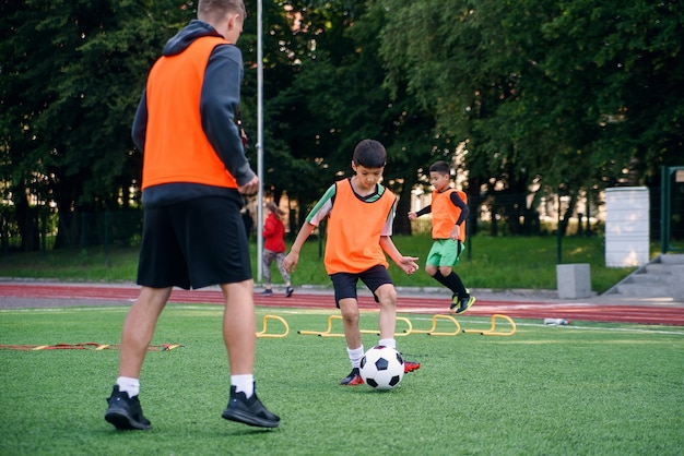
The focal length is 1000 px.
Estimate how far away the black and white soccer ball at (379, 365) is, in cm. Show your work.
Opposite edges: (359, 368), (404, 368)
Actual size ≈ 29.9 cm
Apparent size = 404 - 359 = 45 px
Depth = focal length · actual size / apparent size = 1000 · 29.9 / 45 = 664.4 cm
